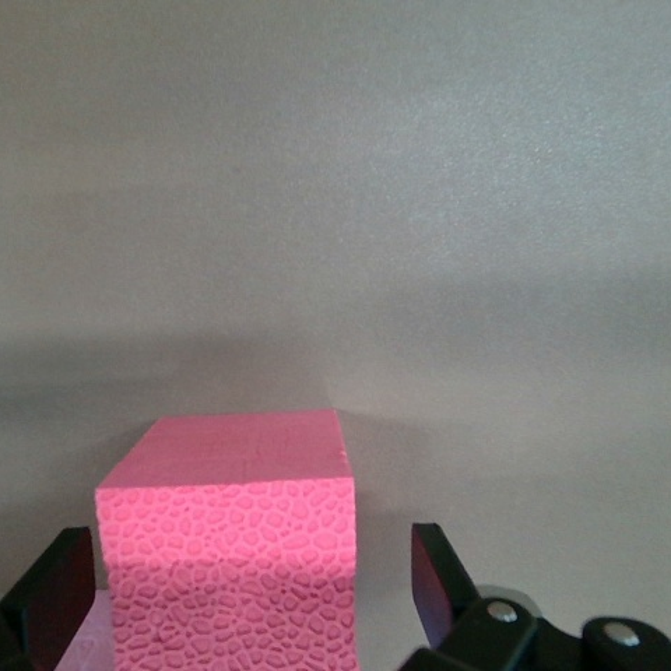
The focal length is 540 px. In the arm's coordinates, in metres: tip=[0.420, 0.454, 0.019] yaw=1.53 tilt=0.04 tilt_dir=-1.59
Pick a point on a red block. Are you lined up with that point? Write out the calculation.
Red block: pixel (227, 513)
Where the gripper would land: (252, 534)
Offset right in the image: about 0.000 m
Offset up in the image: about 0.026 m
Image right, in the arm's axes = (cos(yaw), sin(yaw)) = (cos(1.53), sin(1.53)) = (0.041, 0.999)
Image up, in the arm's axes = (-sin(yaw), cos(yaw)) = (-0.999, 0.041)
Move = offset right * image right + offset up * image up = 0.000 * (0.041, 0.999) + 0.026 * (-0.999, 0.041) = (-0.026, 0.001) m
Goal = tip + move = (0.420, 0.454) + (-0.026, 0.001) = (0.394, 0.455) m
Distance to move = sqrt((-0.026)^2 + 0.001^2) = 0.026 m
Lined up (within 0.02 m)? 0.026 >= 0.02, so no
